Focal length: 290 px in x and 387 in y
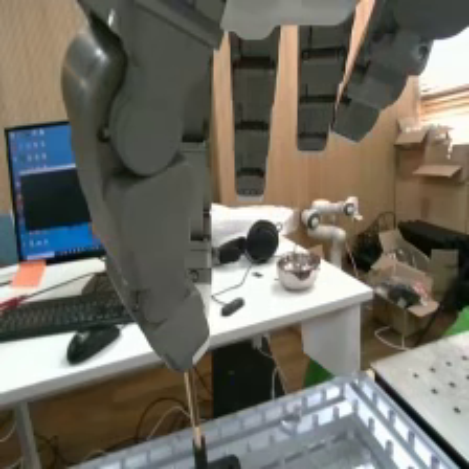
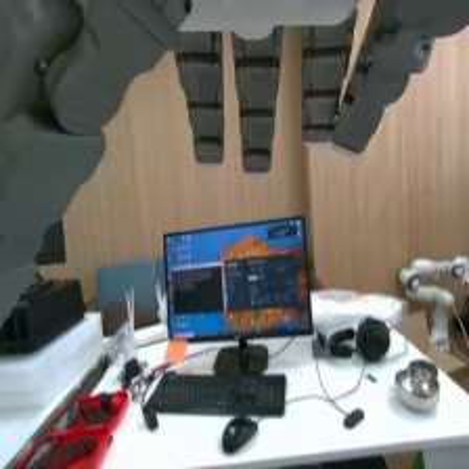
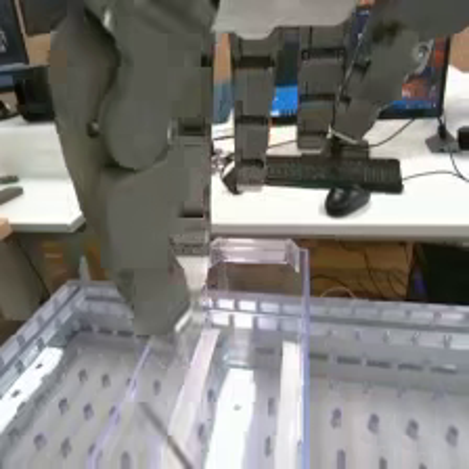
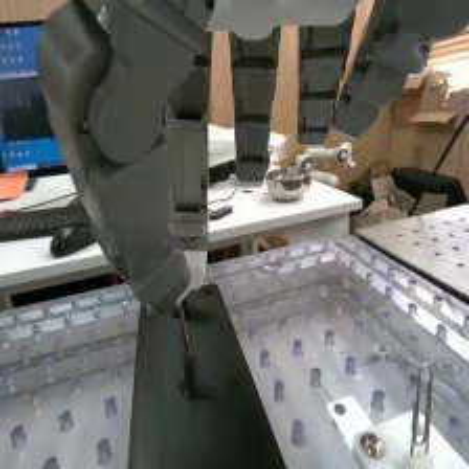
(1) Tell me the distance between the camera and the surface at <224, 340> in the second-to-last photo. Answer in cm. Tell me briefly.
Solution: Close to 28 cm.
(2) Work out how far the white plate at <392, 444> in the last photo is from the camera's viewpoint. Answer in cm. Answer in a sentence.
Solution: It's 13 cm away.
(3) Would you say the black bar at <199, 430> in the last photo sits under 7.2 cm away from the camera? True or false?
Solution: False.
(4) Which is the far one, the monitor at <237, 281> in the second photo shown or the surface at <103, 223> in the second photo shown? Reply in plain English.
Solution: Looks like the surface at <103, 223> in the second photo shown.
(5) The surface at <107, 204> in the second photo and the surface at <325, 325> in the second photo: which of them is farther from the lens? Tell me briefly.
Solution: The surface at <107, 204> in the second photo.
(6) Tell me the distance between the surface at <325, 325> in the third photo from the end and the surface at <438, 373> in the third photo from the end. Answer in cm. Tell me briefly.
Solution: 37 cm
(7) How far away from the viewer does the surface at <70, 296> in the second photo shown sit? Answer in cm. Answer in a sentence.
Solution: The surface at <70, 296> in the second photo shown sits about 120 cm away.
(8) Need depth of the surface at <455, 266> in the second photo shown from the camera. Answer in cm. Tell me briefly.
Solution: Estimated at 235 cm.
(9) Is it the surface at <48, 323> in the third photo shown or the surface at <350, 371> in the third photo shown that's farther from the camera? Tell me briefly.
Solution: Farther: the surface at <48, 323> in the third photo shown
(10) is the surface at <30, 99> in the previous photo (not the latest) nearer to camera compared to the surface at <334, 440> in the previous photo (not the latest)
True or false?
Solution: False.
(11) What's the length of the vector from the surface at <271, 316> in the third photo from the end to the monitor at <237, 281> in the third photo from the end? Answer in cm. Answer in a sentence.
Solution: I'd say 16 cm.
